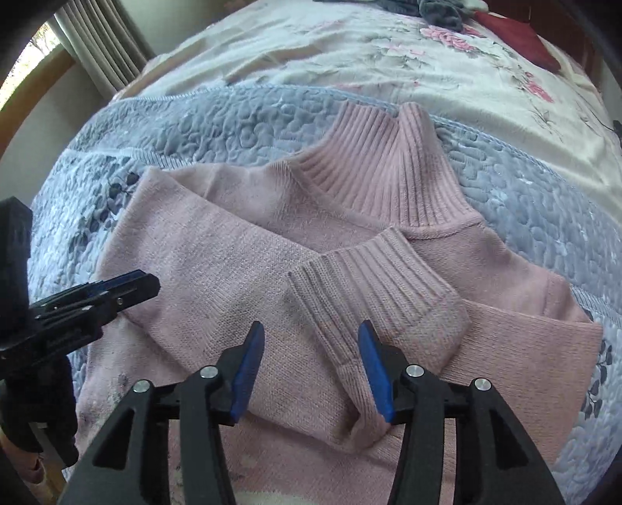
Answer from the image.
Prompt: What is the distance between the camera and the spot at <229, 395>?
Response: ~69 mm

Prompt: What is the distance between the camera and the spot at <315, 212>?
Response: ~193 mm

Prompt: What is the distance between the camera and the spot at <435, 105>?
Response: ~218 mm

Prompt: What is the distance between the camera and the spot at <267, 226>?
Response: ~198 mm

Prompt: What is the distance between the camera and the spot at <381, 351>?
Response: ~94 mm

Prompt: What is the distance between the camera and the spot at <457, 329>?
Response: ~131 mm

